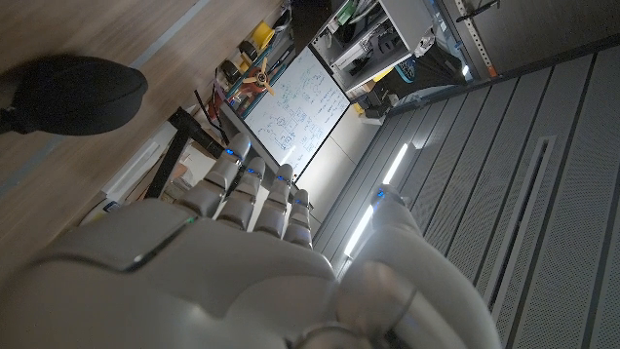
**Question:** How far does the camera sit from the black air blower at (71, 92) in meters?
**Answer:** 0.15 m

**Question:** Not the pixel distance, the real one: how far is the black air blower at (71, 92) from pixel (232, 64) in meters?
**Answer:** 0.65 m

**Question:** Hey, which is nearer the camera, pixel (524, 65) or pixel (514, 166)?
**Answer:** Pixel (514, 166)

